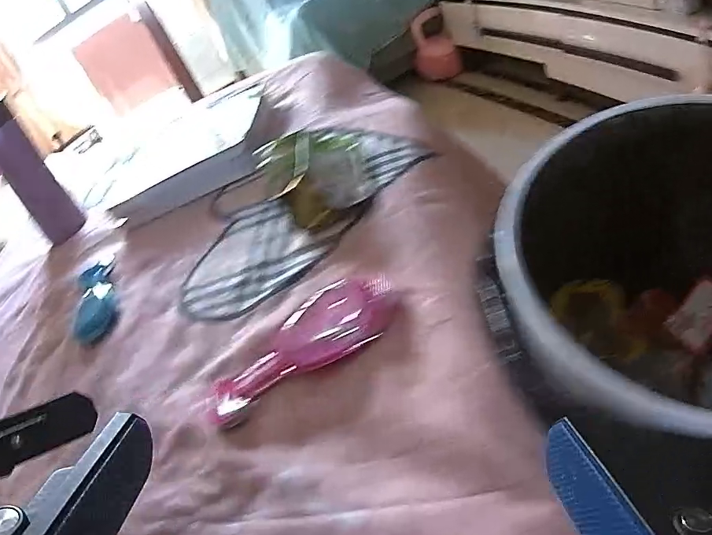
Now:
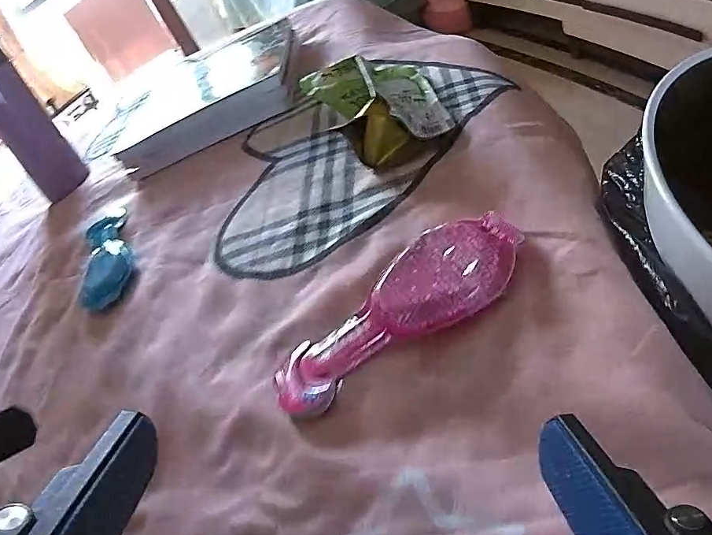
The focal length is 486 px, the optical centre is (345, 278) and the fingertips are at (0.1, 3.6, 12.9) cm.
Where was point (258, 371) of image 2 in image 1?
[198, 394]
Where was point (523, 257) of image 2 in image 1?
[396, 309]
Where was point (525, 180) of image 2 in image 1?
[412, 244]
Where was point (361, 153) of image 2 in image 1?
[296, 218]
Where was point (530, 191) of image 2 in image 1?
[414, 254]
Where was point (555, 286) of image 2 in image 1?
[413, 333]
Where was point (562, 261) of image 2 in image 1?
[423, 313]
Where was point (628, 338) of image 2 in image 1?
[459, 376]
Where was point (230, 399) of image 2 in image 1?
[177, 415]
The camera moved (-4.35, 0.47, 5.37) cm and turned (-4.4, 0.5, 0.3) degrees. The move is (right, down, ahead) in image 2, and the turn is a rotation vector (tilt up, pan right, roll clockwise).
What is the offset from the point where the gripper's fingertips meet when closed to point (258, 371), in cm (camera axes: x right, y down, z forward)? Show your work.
Match in image 1: (198, 394)
Lens distortion: too large to triangulate
Estimated depth ≈ 19.3 cm
Right of the camera = (x - centre x) * depth / focal length = (258 - 345) * 19.3 / 486 = -3.5 cm
Down from the camera = (y - centre y) * depth / focal length = (371 - 278) * 19.3 / 486 = 3.7 cm
From the fingertips = (right, down, depth) - fingertips = (-3.5, 3.7, 19.3) - (0.1, 3.6, 12.9) = (-3.6, 0.1, 6.4) cm
If I closed now, would that point be between the fingertips? no
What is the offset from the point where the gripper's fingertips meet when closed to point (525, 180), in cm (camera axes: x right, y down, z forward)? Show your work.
Match in image 1: (412, 244)
Lens distortion: too large to triangulate
Estimated depth ≈ 19.0 cm
Right of the camera ≈ 7.5 cm
Down from the camera ≈ -4.1 cm
From the fingertips = (right, down, depth) - fingertips = (7.5, -4.1, 19.0) - (0.1, 3.6, 12.9) = (7.4, -7.7, 6.1) cm
If I closed now, would that point be between the fingertips? no
